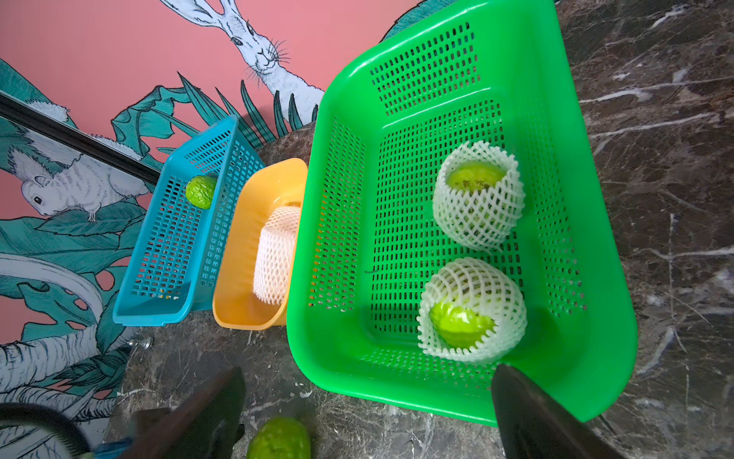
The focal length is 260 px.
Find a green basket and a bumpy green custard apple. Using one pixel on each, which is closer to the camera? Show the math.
Green basket: at (470, 77), depth: about 33.3 cm
Bumpy green custard apple: at (460, 326), depth: about 18.8 cm
Comparison: 18.8 < 33.3
Answer: bumpy green custard apple
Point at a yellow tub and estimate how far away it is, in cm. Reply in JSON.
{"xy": [273, 188], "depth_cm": 47.6}
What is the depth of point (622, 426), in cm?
19.4
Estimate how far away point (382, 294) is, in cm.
32.2
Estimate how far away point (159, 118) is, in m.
0.57
